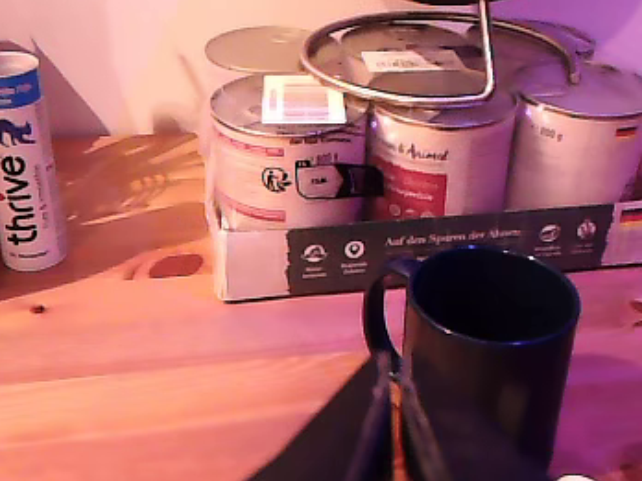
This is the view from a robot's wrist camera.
Estimate the camera's range to the point at [257, 365]. Tell me briefly.
Looks like 19.5 inches.

Guess how far the point at [227, 135] is from the lens. Answer in a sentence.
The camera is 19.7 inches from the point at [227, 135].

Need depth of the point at [596, 445] from the camera. Tell me briefly.
Roughly 17.5 inches.

